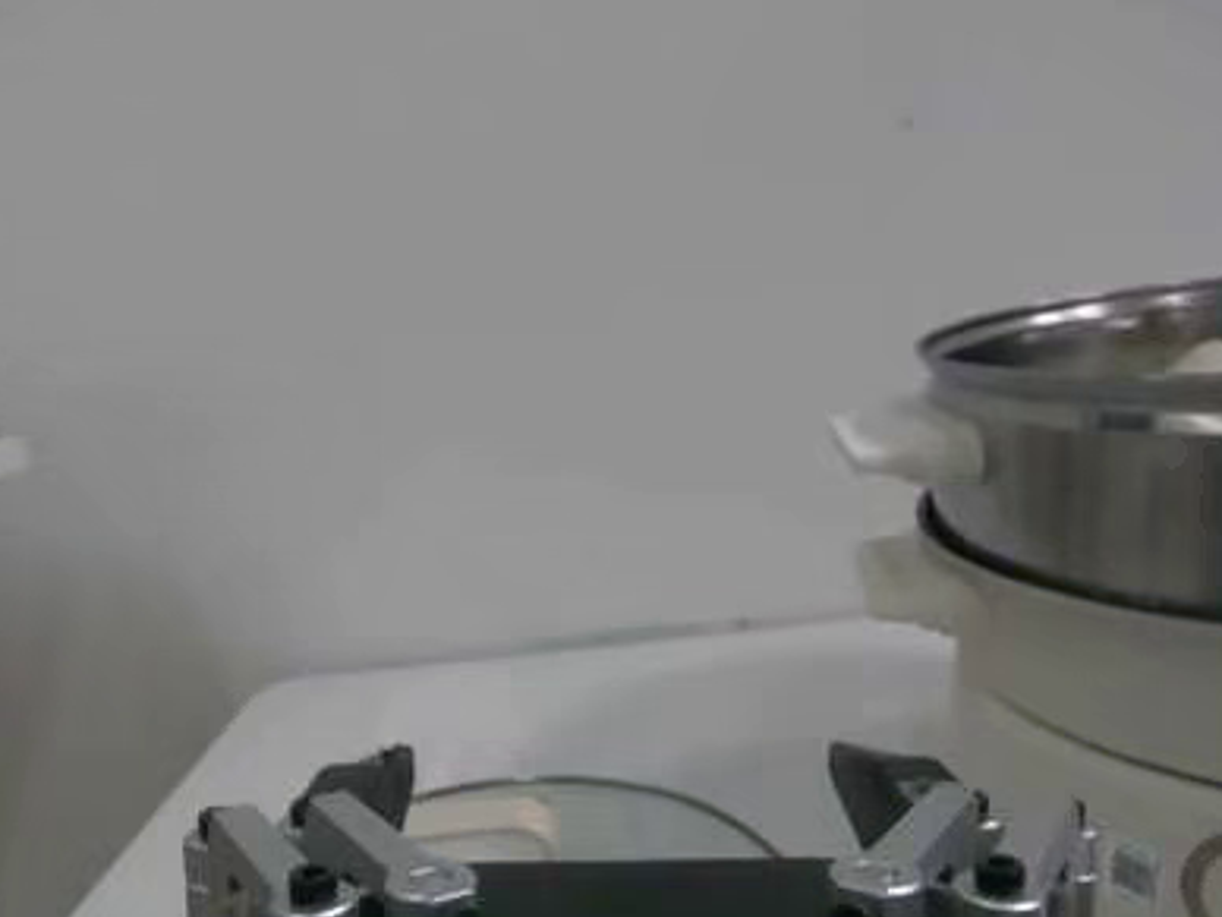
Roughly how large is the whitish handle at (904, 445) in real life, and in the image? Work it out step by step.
Real size ≈ 4.7 cm
Edge pixels: (844, 455), (978, 434)
Size in pixels = √((978 - 844)² + (455 - 434)²) = 136 px
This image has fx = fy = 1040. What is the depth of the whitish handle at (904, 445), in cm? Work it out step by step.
Depth = focal length × real size / size in pixels = 1040 × 4.7 / 136 = 35.9 cm
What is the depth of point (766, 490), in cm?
72.0
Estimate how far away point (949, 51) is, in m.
0.64
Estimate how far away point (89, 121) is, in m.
0.68
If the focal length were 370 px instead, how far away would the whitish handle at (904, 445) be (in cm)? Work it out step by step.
Depth = focal length × real size / size in pixels = 370 × 4.7 / 136 = 12.8 cm
